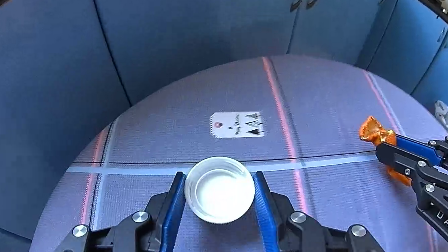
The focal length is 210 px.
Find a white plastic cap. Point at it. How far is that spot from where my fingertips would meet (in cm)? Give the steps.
Where the fingertips would meet: at (218, 184), depth: about 13.1 cm
White plastic cap: at (219, 190), depth: about 12.3 cm
Forward = object depth - fingertip depth = 12.3 - 13.1 = -0.8 cm
Right of the fingertips: about 0.1 cm
Down from the fingertips: about 0.2 cm
Straight-line distance = sqrt(forward^2 + right^2 + down^2) = sqrt((-0.8)^2 + 0.1^2 + 0.2^2) = 0.8 cm
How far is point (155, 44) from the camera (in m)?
0.227
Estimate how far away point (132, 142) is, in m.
0.162
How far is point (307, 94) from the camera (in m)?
0.200
